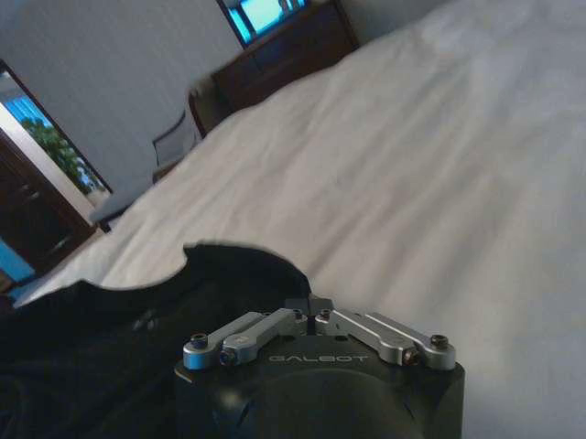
At what distance from the camera does pixel (146, 15) appear in cm? Just the number.
310.9

I want to know how far pixel (316, 183) is from the camera. Use cm. Just the number.
45.5

Say how much deeper pixel (81, 165) sits than pixel (459, 88). Use cm. Just the number.
363.1

What's the distance to pixel (266, 77) from the camera position in cm? Just the number.
278.5

How far back from the lens is pixel (477, 101) in cm? Just the number.
42.4

Find the distance between pixel (472, 366) and the camera. Use cm. Just the number.
18.6

